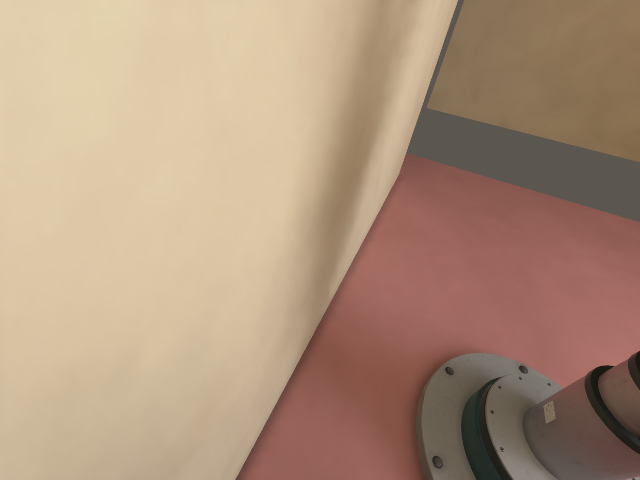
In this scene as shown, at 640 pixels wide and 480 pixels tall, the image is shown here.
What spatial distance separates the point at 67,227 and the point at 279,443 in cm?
80.2

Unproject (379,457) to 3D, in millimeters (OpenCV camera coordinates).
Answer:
(153, 559, 741)

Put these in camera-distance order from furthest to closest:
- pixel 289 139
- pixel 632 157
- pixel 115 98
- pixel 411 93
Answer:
pixel 632 157, pixel 411 93, pixel 289 139, pixel 115 98

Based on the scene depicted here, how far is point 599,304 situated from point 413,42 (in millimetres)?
1358

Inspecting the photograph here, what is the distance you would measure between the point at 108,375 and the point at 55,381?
3.6 cm

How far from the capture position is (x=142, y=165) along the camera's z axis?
6.07 inches

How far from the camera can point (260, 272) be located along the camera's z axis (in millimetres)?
357

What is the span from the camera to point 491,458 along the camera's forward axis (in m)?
0.656

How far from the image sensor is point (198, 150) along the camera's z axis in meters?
0.187

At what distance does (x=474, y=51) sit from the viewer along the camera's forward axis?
2789mm

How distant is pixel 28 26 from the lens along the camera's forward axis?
0.096 m

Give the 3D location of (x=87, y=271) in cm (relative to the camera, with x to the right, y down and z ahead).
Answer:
(-11.9, 1.6, 14.7)

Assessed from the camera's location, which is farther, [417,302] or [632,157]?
[632,157]

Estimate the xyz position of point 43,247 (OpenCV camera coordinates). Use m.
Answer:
(-0.120, 0.003, 0.125)

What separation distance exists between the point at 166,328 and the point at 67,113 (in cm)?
16.3

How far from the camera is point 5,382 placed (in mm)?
131

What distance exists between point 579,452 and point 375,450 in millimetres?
429

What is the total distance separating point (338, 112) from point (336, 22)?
11.6cm

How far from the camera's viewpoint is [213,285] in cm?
26.6

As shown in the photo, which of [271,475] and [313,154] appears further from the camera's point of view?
[271,475]

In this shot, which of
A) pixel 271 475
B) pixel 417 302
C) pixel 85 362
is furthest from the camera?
pixel 417 302

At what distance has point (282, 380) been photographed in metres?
0.765

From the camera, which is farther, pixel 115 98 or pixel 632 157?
pixel 632 157
